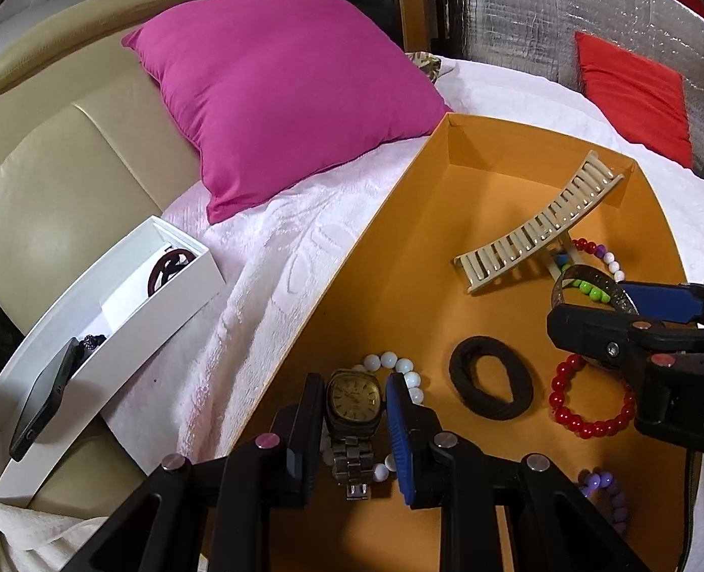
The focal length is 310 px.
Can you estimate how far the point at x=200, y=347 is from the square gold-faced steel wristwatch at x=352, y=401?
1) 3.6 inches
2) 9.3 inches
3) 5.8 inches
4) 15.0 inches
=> 3)
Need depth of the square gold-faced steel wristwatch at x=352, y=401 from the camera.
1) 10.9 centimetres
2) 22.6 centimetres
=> 1)
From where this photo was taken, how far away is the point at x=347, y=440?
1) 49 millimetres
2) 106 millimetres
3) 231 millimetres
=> 2)
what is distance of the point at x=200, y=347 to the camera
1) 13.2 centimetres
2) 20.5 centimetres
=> 2)
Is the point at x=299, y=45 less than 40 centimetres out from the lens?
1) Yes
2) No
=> 1)
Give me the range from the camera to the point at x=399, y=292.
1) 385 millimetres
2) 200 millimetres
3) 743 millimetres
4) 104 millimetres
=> 2)
